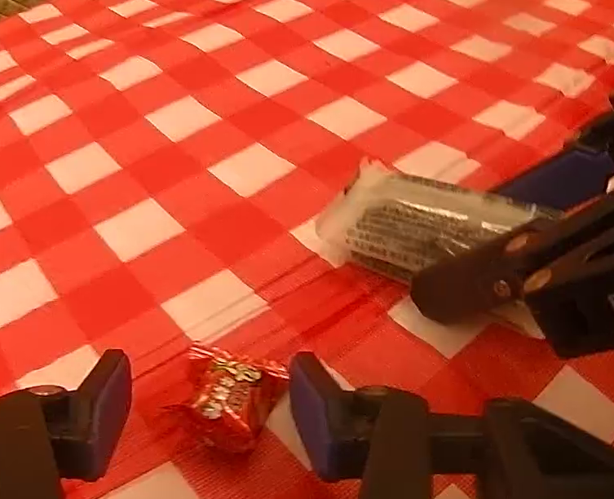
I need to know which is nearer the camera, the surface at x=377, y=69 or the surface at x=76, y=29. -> the surface at x=377, y=69
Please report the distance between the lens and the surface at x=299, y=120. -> roughly 272 millimeters
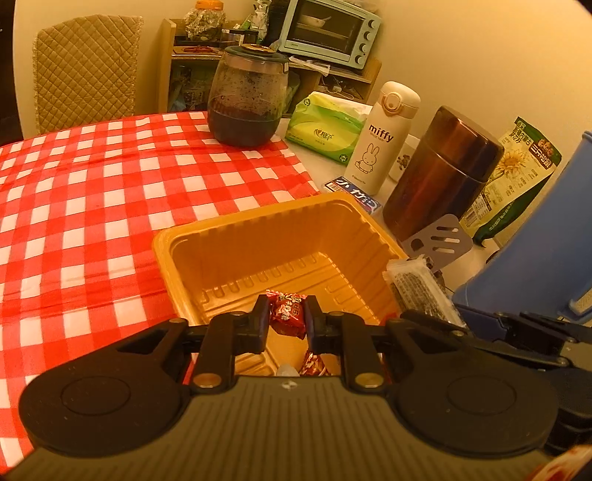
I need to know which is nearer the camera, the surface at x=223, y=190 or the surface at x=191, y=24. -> the surface at x=223, y=190
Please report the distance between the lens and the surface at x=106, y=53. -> roughly 646 millimeters
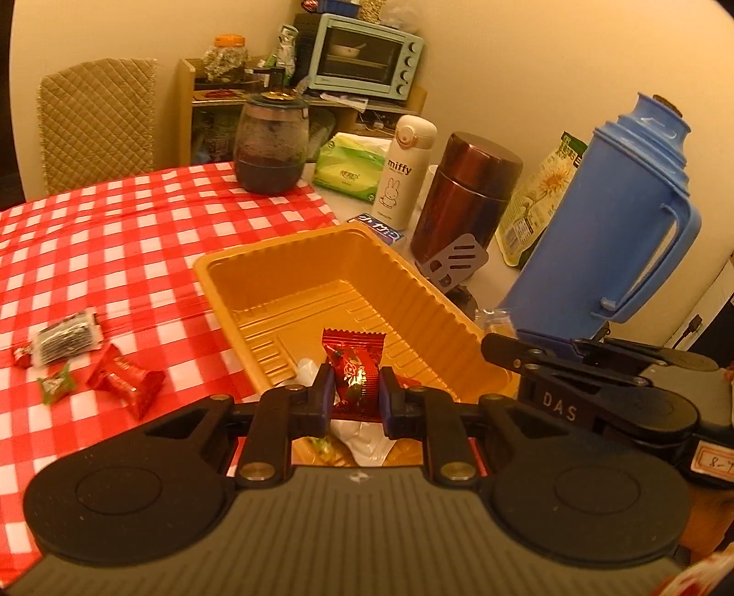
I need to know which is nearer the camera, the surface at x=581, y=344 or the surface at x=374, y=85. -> the surface at x=581, y=344
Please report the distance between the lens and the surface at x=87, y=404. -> roughly 221 millimeters
